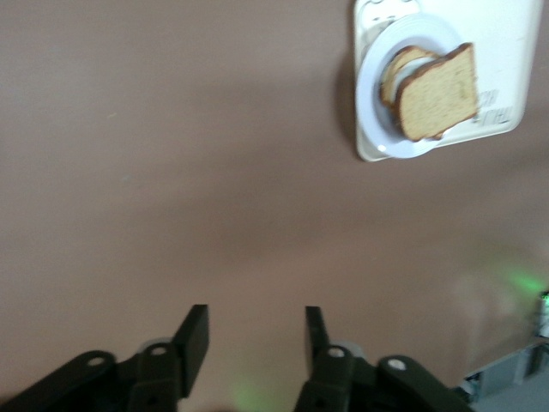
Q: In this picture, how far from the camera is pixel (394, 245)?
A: 67.6 cm
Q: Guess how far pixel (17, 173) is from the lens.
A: 41.8 cm
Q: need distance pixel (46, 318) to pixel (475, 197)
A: 82.3 cm
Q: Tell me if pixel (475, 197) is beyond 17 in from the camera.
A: Yes
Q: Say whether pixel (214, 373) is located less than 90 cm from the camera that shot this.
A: Yes
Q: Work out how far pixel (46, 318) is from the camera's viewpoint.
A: 48.8 cm
